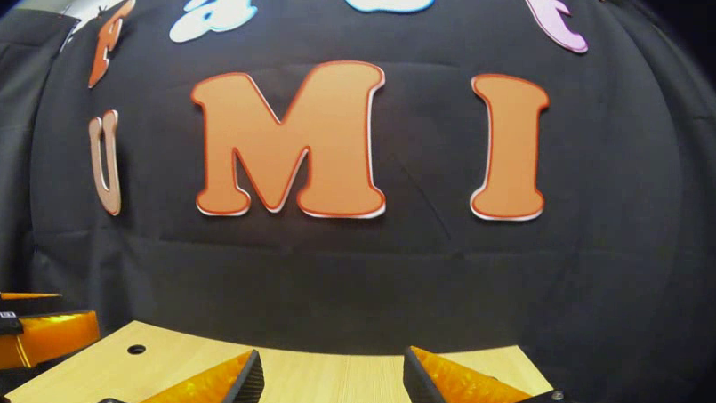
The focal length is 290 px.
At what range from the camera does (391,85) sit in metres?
0.44

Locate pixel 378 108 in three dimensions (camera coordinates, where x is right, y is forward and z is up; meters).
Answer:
(0.037, 0.445, 0.174)

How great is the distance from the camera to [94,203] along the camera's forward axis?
51.4 centimetres

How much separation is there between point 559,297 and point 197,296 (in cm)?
85.9

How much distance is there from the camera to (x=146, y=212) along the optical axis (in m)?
0.51

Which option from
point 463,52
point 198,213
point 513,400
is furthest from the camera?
point 198,213

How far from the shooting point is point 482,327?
539 millimetres

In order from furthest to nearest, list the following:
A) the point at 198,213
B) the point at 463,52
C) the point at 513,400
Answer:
the point at 198,213 → the point at 463,52 → the point at 513,400

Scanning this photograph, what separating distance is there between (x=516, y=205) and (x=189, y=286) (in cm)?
72.1

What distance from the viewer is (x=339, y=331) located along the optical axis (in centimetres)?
55.2

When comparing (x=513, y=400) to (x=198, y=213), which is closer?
(x=513, y=400)

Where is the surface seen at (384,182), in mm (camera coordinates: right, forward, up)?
(45, 473, 36)

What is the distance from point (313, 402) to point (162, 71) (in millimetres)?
829

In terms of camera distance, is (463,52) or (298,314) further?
(298,314)

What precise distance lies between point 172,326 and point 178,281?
0.19 meters

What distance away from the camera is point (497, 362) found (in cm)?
51.8

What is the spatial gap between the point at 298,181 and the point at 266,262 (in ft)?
0.64

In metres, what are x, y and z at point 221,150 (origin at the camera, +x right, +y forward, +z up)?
(-0.246, 0.467, 0.111)

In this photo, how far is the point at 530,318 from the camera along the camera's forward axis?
52.8cm

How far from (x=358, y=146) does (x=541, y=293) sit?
529 millimetres

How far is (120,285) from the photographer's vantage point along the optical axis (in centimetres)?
55.7

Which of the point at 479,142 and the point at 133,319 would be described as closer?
the point at 479,142

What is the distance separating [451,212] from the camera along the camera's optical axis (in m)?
0.48
